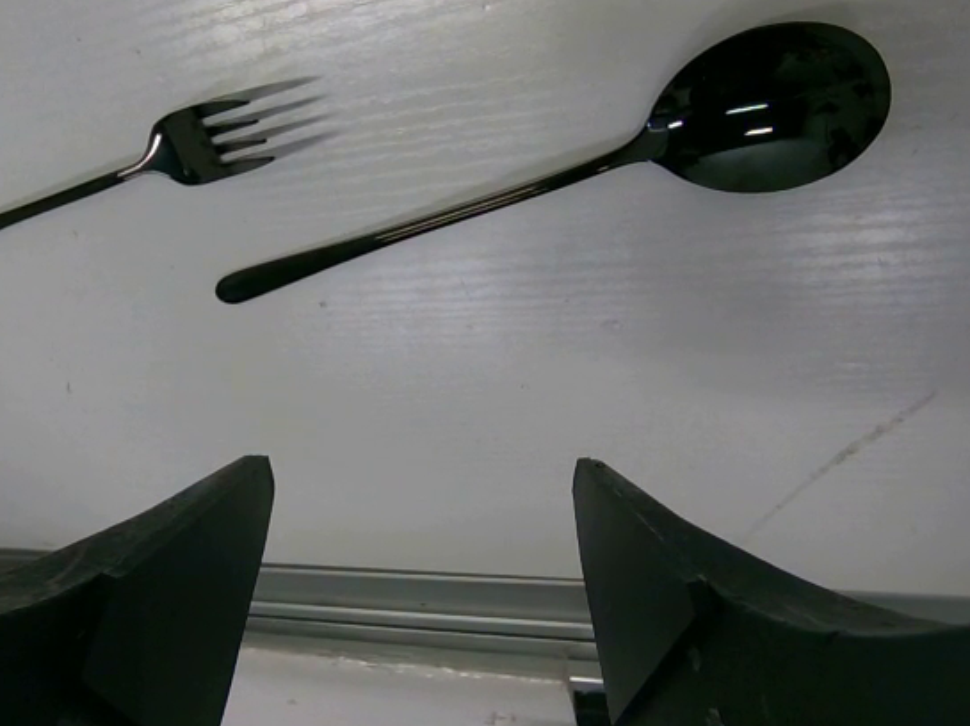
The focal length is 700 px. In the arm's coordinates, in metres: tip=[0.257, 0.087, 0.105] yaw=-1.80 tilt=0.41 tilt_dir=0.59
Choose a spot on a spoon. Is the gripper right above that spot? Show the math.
Spoon: at (780, 104)
Where the gripper would land: (518, 290)
Offset right in the image ~ 0.061 m
Offset up in the image ~ 0.065 m
Image right, in the arm's axes = (cos(yaw), sin(yaw)) = (cos(-1.80), sin(-1.80)) = (-0.227, -0.974)
Image up, in the arm's axes = (-sin(yaw), cos(yaw)) = (0.974, -0.227)
Move = offset right * image right + offset up * image up = 0.061 * (-0.227, -0.974) + 0.065 * (0.974, -0.227) = (0.049, -0.074) m
Goal = tip + move = (0.257, 0.087) + (0.049, -0.074) = (0.306, 0.013) m
Distance to move = sqrt(0.049**2 + (-0.074)**2) = 0.089 m
Lined up (within 0.02 m)? 0.089 >= 0.02, so no
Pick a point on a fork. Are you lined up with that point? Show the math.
Fork: at (194, 148)
Where the gripper would land: (518, 290)
Offset right in the image ~ -0.107 m
Offset up in the image ~ 0.038 m
Image right, in the arm's axes = (cos(yaw), sin(yaw)) = (cos(-1.80), sin(-1.80)) = (-0.227, -0.974)
Image up, in the arm's axes = (-sin(yaw), cos(yaw)) = (0.974, -0.227)
Move = offset right * image right + offset up * image up = -0.107 * (-0.227, -0.974) + 0.038 * (0.974, -0.227) = (0.061, 0.096) m
Goal = tip + move = (0.257, 0.087) + (0.061, 0.096) = (0.318, 0.183) m
Distance to move = sqrt(0.061**2 + 0.096**2) = 0.114 m
Lined up (within 0.02 m)? 0.114 >= 0.02, so no
